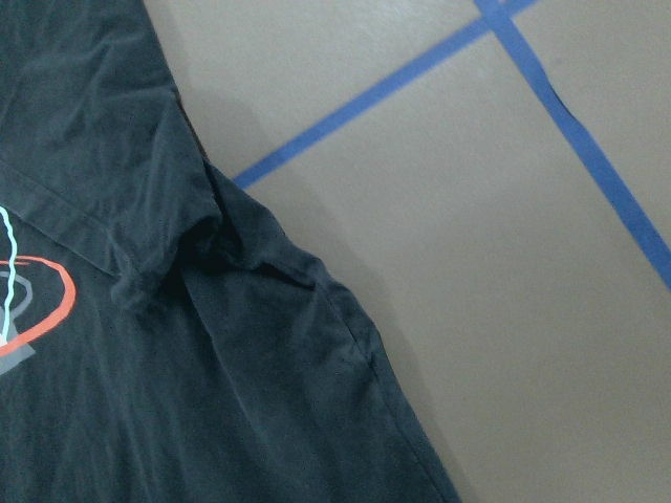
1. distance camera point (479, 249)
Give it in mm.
~236 mm
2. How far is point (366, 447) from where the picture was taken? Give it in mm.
~236 mm
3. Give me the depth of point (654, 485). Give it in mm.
~208 mm
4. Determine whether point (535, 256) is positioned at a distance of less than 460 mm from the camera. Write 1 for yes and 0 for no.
1
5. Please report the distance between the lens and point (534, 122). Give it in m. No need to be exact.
~0.23 m
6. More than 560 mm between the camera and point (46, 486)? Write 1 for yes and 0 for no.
0
